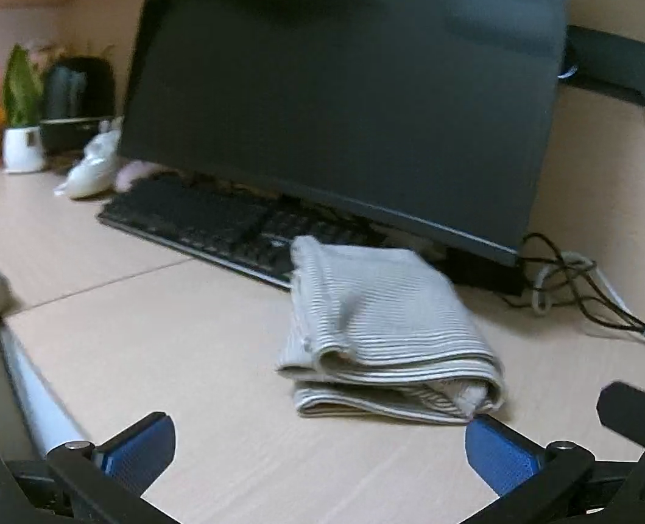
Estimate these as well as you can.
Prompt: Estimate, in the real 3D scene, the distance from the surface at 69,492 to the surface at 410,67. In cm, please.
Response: 47.3 centimetres.

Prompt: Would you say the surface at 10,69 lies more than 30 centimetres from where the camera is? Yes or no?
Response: Yes.

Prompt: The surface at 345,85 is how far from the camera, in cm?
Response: 49.0 centimetres.

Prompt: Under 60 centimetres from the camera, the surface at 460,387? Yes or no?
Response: Yes.

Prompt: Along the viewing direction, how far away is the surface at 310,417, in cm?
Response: 26.3 centimetres.

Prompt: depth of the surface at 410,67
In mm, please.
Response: 446 millimetres.

